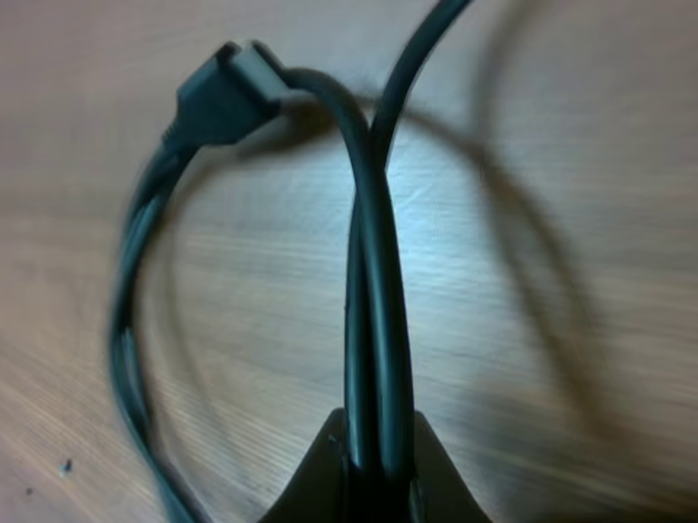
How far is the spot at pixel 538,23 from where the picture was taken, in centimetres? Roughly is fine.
10 centimetres
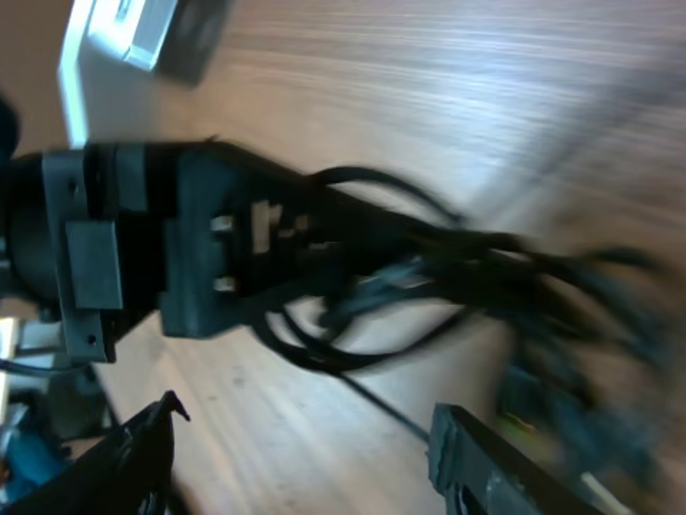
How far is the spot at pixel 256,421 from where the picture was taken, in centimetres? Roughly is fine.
42 centimetres
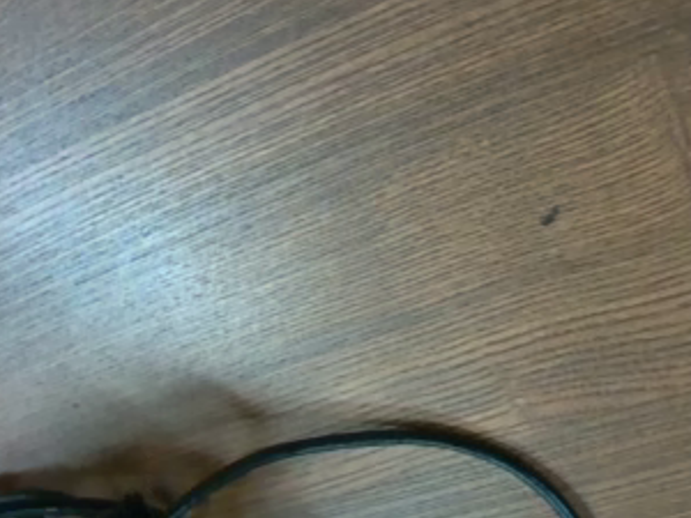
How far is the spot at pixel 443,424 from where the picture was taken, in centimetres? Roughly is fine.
26 centimetres
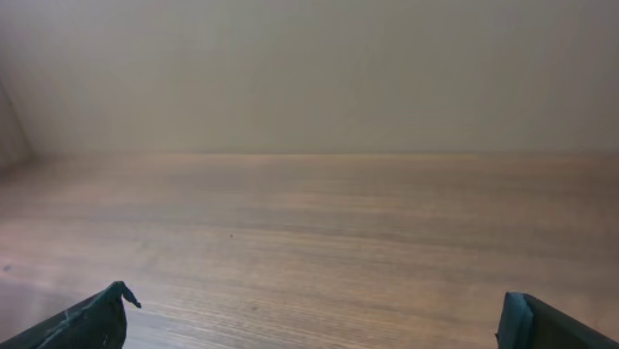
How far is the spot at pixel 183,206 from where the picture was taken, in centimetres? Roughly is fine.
59 centimetres
